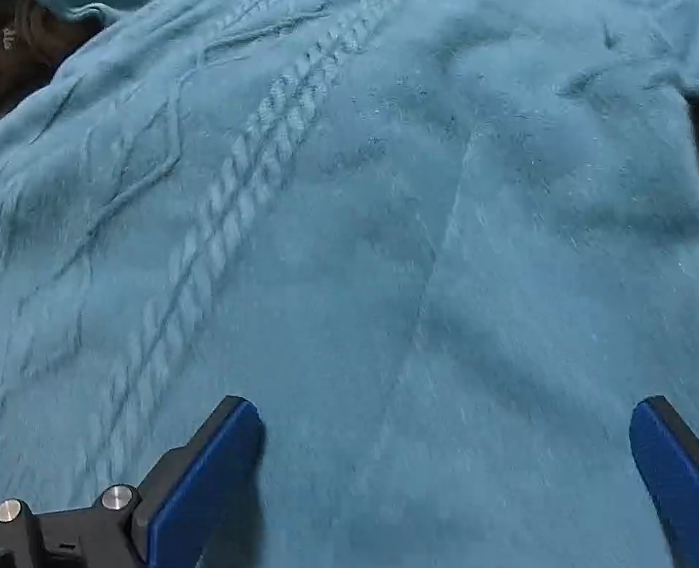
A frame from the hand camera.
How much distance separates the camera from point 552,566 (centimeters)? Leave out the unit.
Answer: 8.5
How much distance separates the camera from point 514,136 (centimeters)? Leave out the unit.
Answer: 15.3
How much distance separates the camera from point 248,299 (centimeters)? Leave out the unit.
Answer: 14.0
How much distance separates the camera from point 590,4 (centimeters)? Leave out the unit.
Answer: 20.6
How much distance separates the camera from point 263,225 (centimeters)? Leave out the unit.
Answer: 15.4
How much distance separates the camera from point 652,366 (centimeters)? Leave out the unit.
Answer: 10.5
